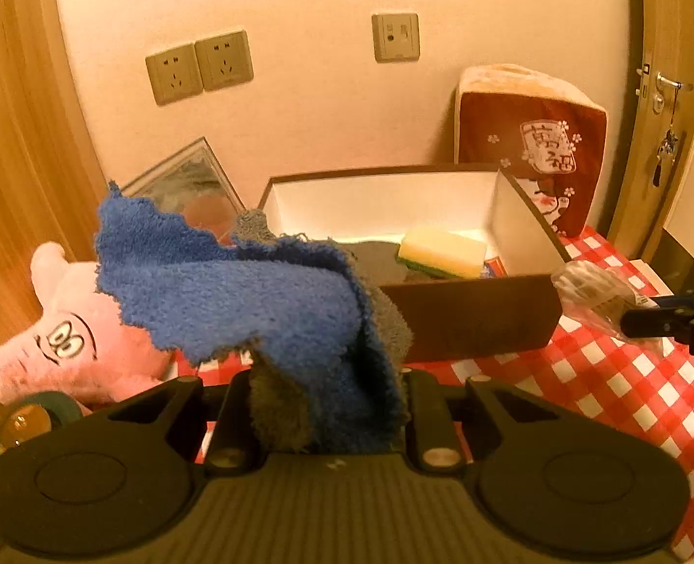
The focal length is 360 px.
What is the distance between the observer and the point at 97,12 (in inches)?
14.20

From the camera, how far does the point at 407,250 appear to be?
1.543 ft

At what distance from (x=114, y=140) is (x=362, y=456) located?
0.67 meters

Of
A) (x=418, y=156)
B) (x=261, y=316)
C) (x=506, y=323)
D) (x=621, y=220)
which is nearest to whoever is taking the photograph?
(x=261, y=316)

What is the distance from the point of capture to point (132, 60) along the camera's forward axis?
1.438 ft

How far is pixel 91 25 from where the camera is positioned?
1.215ft

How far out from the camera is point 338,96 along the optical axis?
58.3 cm

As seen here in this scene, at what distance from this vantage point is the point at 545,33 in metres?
0.57

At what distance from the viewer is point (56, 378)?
0.799ft

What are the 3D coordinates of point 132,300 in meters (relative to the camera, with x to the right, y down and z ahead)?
(-0.044, 0.004, 0.065)

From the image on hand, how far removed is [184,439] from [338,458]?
1.50 inches

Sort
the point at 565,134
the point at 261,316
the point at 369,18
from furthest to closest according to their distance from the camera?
the point at 369,18, the point at 565,134, the point at 261,316

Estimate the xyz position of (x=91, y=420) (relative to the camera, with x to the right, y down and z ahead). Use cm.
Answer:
(-5.6, 3.2, 6.2)

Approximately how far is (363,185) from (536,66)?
20.69 inches

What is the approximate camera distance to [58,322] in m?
0.27

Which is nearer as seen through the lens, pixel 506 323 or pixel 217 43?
pixel 506 323

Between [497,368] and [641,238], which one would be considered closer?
[497,368]

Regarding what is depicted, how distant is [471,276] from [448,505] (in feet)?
1.38

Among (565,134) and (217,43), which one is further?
(217,43)

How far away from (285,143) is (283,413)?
0.62 metres

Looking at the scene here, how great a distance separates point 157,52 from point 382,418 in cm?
62.9

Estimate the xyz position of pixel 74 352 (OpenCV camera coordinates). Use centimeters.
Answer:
(-25.5, 7.0, 26.8)

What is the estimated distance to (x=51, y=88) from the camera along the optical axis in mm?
345
